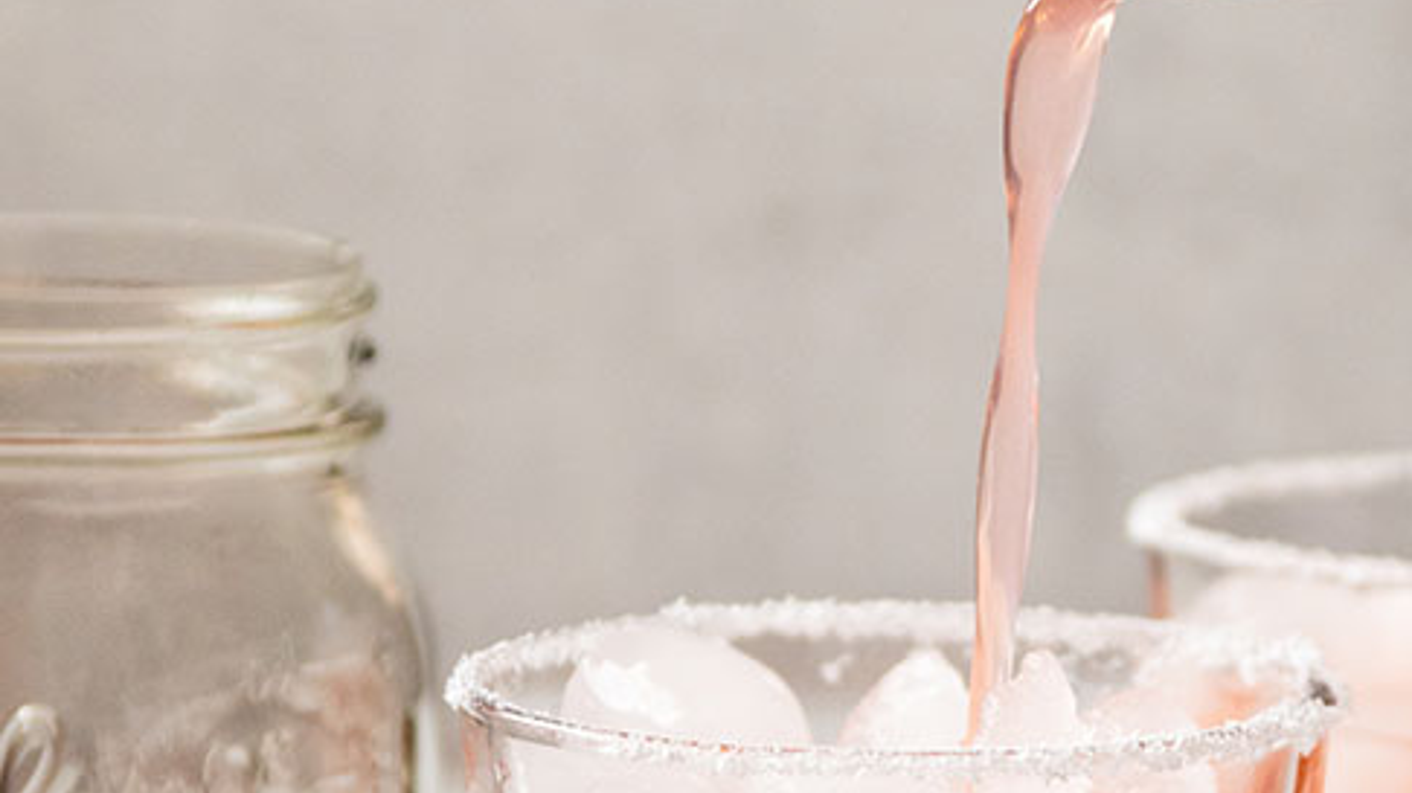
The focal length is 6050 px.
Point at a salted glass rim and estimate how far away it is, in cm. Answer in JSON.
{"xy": [916, 625], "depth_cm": 64.7}
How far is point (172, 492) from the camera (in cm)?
67.5
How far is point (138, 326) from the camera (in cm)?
67.1
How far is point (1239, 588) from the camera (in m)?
0.690
